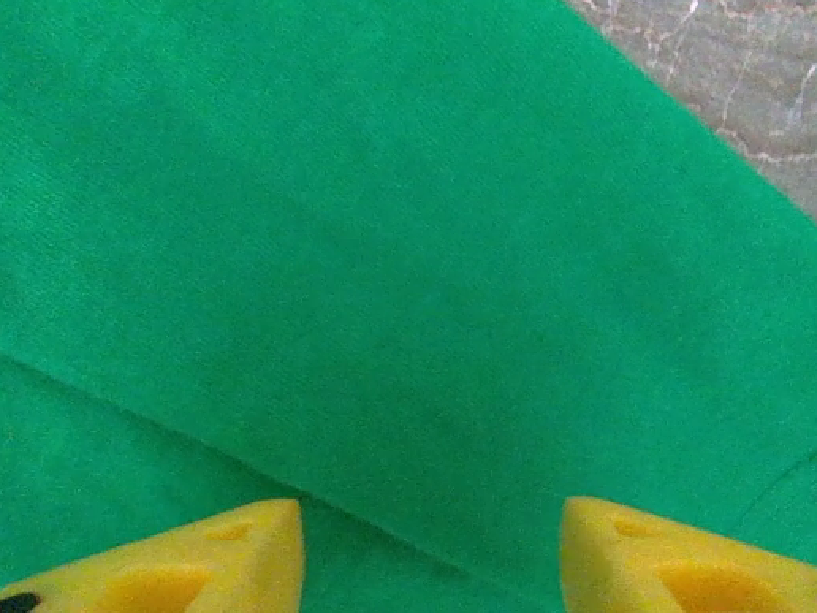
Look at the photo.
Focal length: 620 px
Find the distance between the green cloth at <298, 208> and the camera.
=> 9.3 cm
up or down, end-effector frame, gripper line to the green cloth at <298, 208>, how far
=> 4.3 cm up
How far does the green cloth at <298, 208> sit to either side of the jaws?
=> 2.0 cm to the left
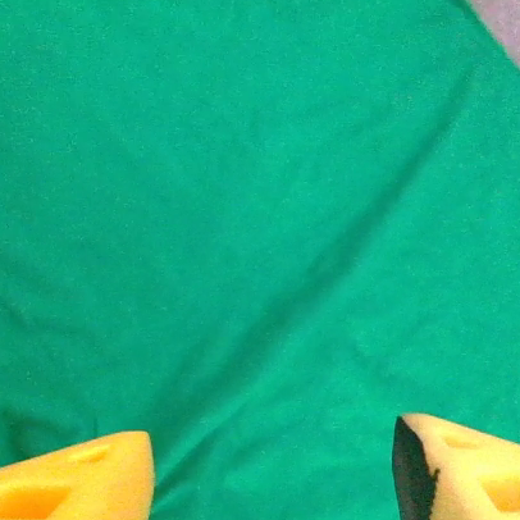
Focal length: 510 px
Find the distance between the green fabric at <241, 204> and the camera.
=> 25.9 cm
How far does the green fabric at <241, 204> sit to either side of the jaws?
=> 1.6 cm to the left
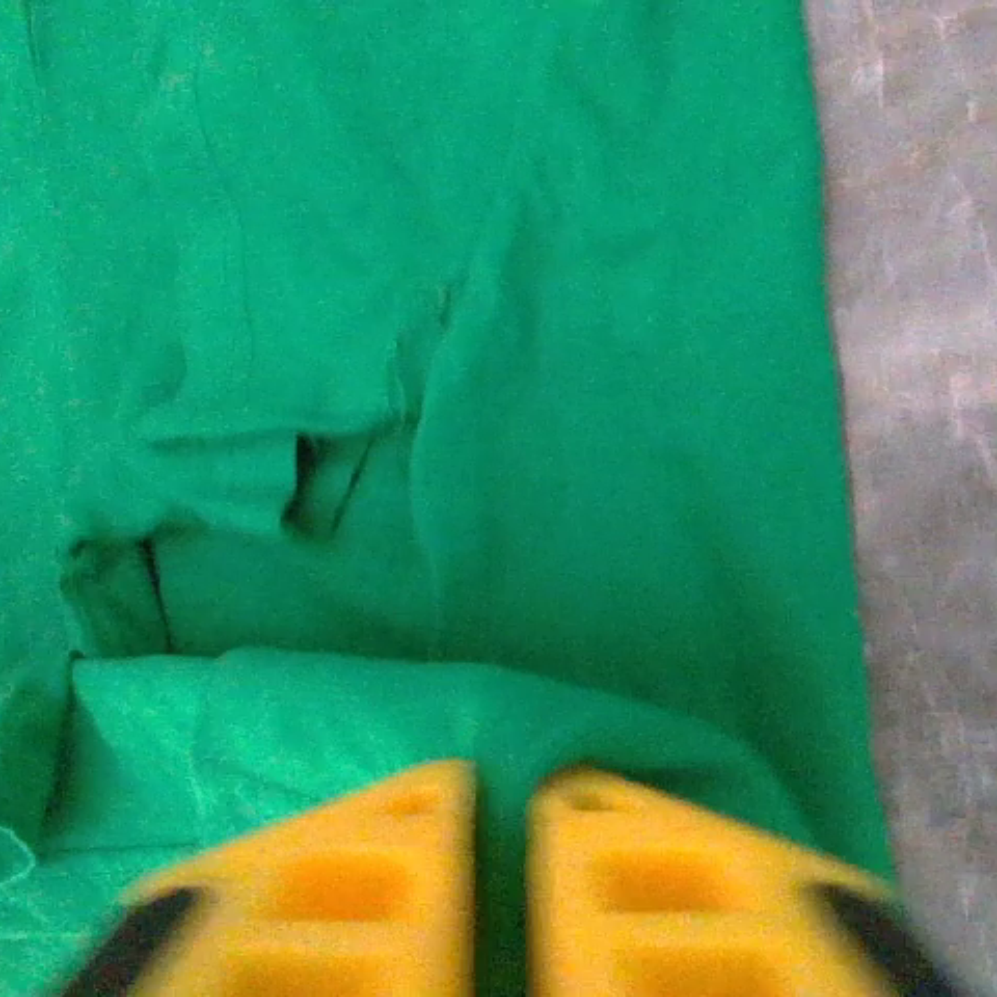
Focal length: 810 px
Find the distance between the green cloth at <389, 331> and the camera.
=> 18.6 cm
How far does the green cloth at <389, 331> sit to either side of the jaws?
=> 2.6 cm to the left
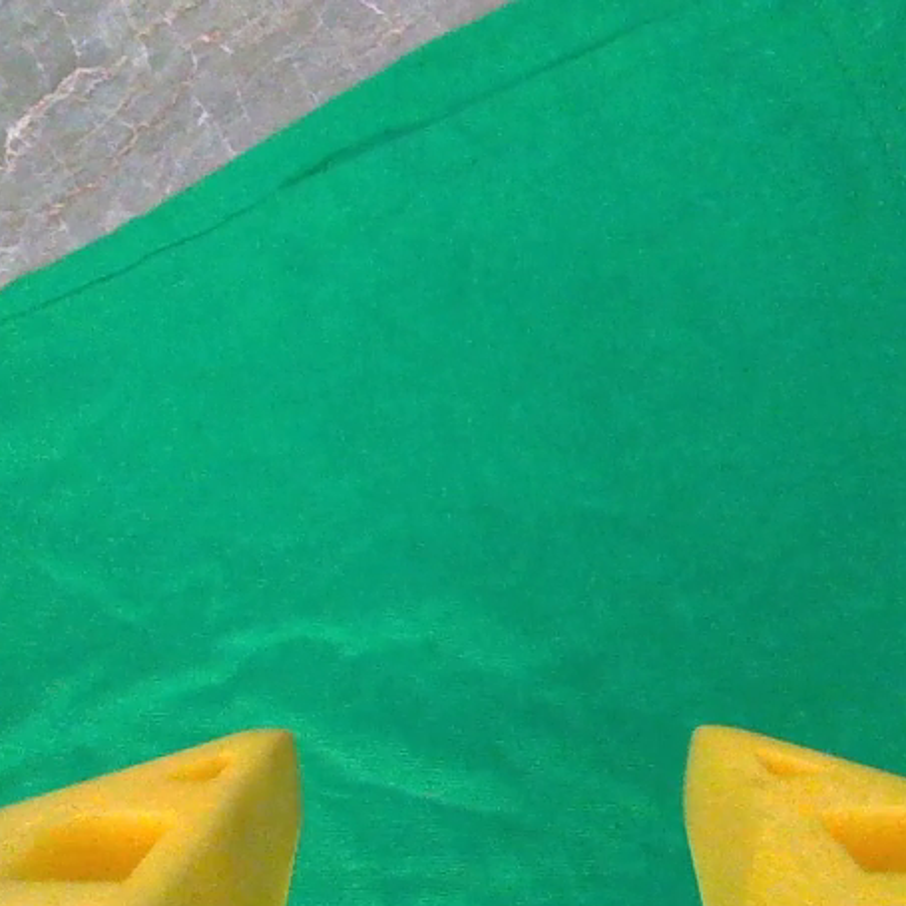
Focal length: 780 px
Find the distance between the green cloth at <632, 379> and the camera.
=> 16.8 cm
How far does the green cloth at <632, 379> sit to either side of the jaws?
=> 3.1 cm to the right
